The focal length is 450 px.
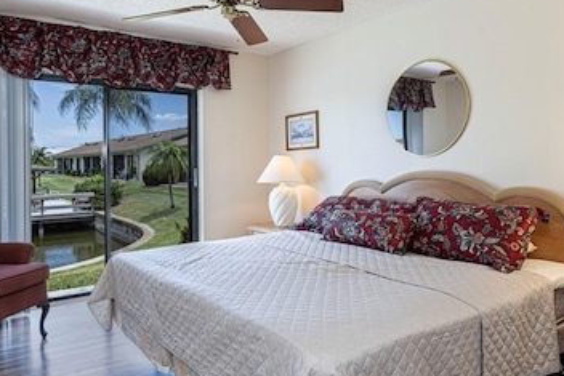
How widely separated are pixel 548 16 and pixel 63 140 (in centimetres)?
394

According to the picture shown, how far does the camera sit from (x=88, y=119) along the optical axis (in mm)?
4143

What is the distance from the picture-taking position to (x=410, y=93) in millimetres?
3648

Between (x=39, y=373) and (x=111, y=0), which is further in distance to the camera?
(x=111, y=0)

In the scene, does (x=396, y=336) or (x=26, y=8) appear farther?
(x=26, y=8)

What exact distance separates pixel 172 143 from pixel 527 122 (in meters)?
3.24

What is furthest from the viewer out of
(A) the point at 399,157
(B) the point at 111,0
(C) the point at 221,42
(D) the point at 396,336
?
(C) the point at 221,42

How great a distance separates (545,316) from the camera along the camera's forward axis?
2.33 meters

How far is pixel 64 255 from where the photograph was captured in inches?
168

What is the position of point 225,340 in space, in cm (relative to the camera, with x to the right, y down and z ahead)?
(-24, 61, 185)

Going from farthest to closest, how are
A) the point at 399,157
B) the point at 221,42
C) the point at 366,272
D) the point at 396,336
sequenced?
the point at 221,42 → the point at 399,157 → the point at 366,272 → the point at 396,336

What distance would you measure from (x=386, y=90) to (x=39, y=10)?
288 cm

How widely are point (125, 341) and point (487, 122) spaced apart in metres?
2.94

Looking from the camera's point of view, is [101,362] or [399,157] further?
[399,157]

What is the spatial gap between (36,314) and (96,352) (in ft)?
3.41

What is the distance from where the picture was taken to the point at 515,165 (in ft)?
10.0

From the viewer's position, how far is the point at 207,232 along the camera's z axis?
4.75 metres

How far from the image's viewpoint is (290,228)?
4265 millimetres

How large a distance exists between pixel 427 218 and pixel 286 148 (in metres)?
2.22

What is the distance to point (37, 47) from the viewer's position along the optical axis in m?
3.51

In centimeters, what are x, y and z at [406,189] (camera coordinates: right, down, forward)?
(96, 0, 362)

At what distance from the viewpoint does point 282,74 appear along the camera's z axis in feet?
16.2

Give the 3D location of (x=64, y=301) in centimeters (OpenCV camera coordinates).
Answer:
(-193, 100, 393)
